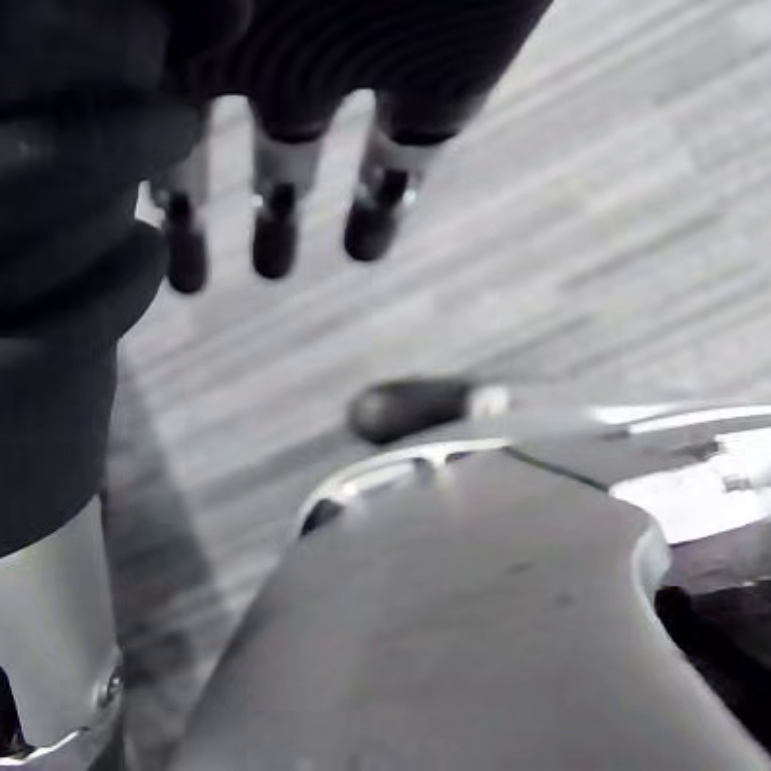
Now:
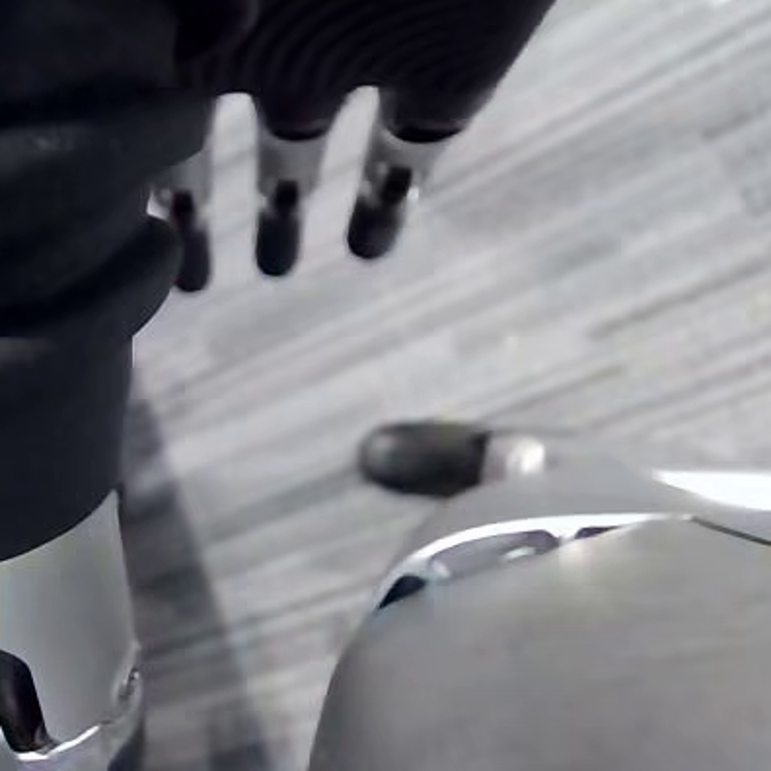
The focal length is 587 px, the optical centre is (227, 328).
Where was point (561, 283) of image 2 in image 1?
[533, 241]
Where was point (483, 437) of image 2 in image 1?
[464, 389]
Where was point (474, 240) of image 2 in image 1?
[451, 204]
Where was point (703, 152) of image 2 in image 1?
[654, 119]
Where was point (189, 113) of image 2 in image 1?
on the gripper
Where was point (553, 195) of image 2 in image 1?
[523, 161]
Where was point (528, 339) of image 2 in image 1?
[505, 295]
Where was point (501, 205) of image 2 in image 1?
[475, 171]
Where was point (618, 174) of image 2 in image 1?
[579, 140]
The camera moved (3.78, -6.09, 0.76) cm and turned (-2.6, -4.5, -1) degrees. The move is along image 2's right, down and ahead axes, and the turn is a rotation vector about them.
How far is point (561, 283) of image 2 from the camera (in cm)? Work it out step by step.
Match in image 1: (533, 241)
Lens distortion: small
Without the rotation = (533, 241) rotated by (2.6, 4.5, 1) degrees = (599, 215)
Disparity in y = 215 - 283 = -68 px
Pixels from centre = 215 - 328 = -113 px
Depth = (focal length * move down - pixels from centre * move ahead) / disparity = (587 * (-6.09) - (-113) * 0.76) / (-68) = (-3574.83 - (-85.88)) / (-68) = -3488.95 / (-68) = 51.3 cm
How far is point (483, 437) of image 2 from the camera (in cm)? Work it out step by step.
Match in image 1: (464, 389)
Lens distortion: small
Without the rotation = (464, 389) rotated by (2.6, 4.5, 1) degrees = (518, 369)
Disparity in y = 369 - 437 = -68 px
Pixels from centre = 369 - 328 = 41 px
Depth = (focal length * move down - pixels from centre * move ahead) / disparity = (587 * (-6.09) - 41 * 0.76) / (-68) = (-3574.83 - 31.16) / (-68) = -3605.99 / (-68) = 53.0 cm
